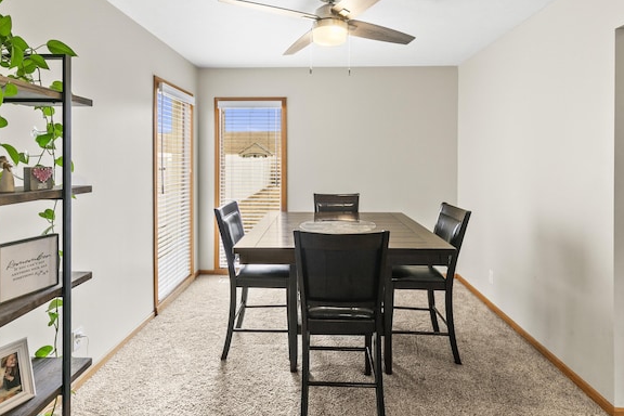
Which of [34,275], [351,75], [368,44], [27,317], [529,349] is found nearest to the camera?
[34,275]

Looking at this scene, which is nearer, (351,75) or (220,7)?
(220,7)

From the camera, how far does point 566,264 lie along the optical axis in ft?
8.86

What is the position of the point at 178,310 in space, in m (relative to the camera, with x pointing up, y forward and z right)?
(-0.93, 3.80, -1.21)

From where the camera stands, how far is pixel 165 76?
380cm

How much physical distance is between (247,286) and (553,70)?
2.50m

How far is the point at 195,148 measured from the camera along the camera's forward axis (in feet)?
15.8

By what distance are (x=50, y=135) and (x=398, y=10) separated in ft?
8.00

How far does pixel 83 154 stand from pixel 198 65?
2.51 metres

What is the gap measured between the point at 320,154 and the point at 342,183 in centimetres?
43

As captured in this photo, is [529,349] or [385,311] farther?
[529,349]

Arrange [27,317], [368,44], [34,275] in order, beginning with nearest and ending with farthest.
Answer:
[34,275], [27,317], [368,44]

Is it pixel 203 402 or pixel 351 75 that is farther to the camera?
pixel 351 75

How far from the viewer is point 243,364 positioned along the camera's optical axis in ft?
9.01

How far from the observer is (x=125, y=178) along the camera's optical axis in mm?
3059

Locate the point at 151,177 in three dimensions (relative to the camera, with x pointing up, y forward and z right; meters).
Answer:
(0.26, 3.52, -1.35)

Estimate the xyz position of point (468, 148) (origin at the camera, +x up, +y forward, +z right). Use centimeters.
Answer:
(63, 453, 168)

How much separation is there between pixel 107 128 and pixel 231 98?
222 cm

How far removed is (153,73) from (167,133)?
611 mm

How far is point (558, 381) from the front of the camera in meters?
2.57

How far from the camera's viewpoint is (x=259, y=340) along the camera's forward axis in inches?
123

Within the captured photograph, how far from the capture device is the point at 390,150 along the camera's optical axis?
4872mm

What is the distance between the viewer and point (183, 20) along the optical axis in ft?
10.4
